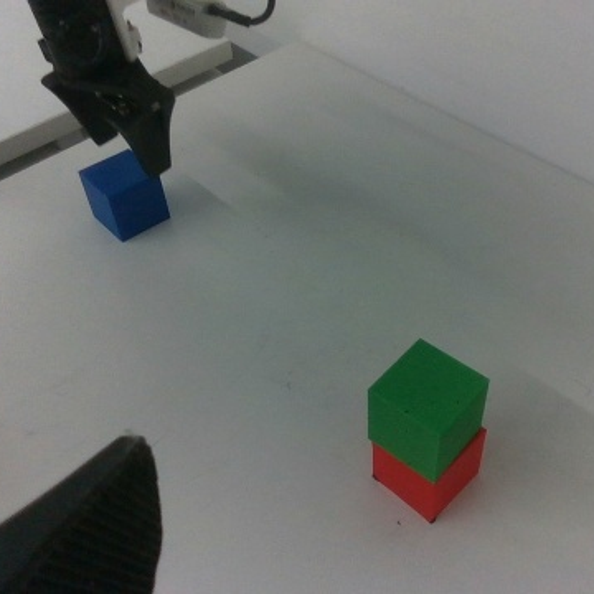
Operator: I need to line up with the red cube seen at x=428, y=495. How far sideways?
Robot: right: 1.7 inches
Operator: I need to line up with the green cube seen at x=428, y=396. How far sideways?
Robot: right: 1.5 inches
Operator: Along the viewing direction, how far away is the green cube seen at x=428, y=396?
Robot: 16.2 inches
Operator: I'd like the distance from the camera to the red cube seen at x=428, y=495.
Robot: 17.8 inches
